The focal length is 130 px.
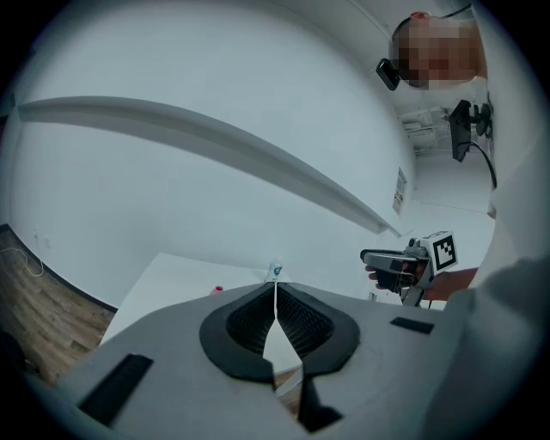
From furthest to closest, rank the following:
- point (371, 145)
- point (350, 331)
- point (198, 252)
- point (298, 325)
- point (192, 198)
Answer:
point (371, 145), point (198, 252), point (192, 198), point (298, 325), point (350, 331)

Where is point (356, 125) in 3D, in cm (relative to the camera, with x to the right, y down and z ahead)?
(64.9, -76.8, 81.3)

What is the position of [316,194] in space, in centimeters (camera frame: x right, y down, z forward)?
(31.0, -19.8, 95.5)

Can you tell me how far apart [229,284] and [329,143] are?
1010mm

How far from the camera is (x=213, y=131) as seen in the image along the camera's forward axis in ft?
1.972

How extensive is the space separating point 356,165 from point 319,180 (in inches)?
13.09

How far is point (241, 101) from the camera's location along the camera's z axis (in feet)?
1.644

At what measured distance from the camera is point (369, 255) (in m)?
0.228

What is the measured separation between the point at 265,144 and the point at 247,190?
0.914ft

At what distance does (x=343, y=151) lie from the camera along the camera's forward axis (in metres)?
0.794

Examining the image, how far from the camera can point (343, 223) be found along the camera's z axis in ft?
3.711

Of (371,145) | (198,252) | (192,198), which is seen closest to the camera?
(192,198)

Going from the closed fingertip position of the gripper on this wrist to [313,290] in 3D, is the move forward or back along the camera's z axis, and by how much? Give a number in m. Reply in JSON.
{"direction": "back", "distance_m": 0.020}

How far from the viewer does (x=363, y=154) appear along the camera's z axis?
89.2 cm

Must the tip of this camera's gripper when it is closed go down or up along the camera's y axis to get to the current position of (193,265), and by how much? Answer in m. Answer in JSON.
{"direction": "down", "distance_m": 0.189}

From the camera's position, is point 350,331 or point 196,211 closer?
point 350,331

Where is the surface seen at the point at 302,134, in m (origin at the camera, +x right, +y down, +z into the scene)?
(0.155, -0.495, 0.658)

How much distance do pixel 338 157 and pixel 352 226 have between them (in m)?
0.733

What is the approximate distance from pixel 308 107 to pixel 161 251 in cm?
124.3

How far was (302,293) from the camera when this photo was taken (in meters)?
0.087

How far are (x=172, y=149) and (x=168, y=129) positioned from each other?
12.9cm

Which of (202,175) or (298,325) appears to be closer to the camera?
(298,325)

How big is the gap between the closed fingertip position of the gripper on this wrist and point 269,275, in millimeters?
613

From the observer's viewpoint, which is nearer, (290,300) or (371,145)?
(290,300)

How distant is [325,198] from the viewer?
0.996 metres

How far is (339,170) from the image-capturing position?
0.805 meters

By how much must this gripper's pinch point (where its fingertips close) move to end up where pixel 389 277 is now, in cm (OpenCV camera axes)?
(23.9, 7.0, 10.5)
